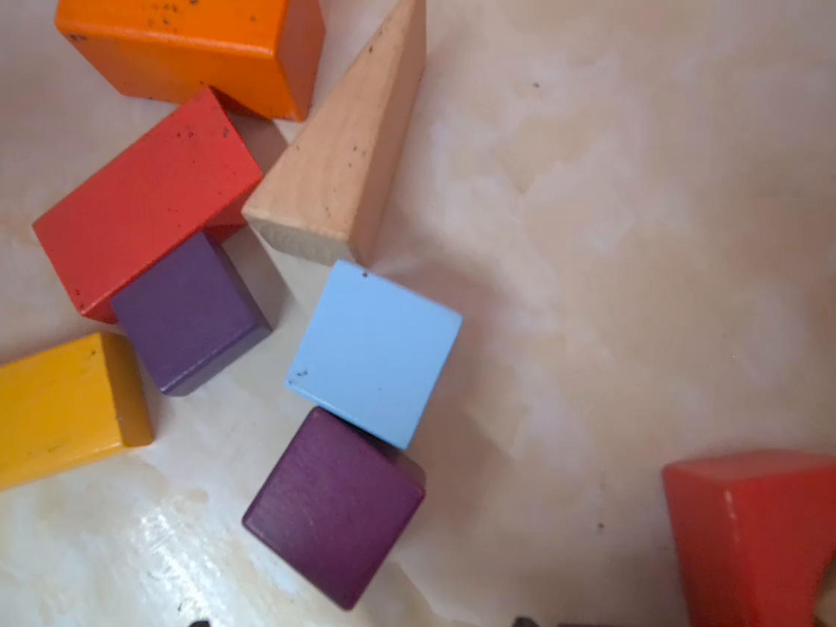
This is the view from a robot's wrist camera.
| the purple cube at (339, 498)_width | 2.9 cm |
